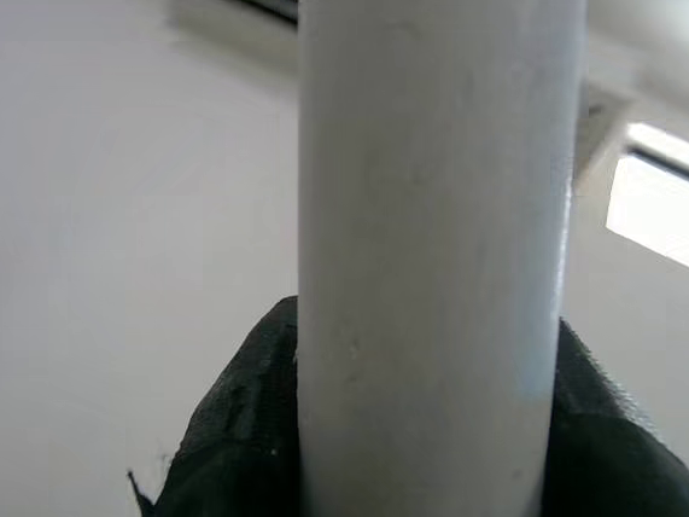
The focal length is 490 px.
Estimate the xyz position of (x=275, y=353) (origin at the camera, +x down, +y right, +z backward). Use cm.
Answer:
(1.4, -1.0, -7.2)

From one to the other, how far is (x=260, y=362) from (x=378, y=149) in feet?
0.113

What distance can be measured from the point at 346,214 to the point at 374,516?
0.036 metres

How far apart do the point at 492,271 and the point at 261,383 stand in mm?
34

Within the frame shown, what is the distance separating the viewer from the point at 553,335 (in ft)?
0.200

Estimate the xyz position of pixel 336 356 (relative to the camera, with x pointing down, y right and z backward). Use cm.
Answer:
(1.2, -0.1, -5.9)

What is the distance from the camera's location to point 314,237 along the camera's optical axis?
0.061 m

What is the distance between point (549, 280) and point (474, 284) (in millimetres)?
11

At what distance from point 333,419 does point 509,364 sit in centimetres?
2.2

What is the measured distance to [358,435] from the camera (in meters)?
0.059

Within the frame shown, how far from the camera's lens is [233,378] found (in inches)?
2.68

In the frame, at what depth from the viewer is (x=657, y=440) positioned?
5.8 centimetres

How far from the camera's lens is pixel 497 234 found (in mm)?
55

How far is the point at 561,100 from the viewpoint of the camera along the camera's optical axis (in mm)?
58

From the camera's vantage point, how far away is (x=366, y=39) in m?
0.057

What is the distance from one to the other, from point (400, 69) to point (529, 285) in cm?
2.9

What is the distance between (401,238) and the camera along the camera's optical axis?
0.055m

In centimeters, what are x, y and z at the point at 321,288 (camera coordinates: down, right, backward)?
(0.4, -0.3, -6.0)
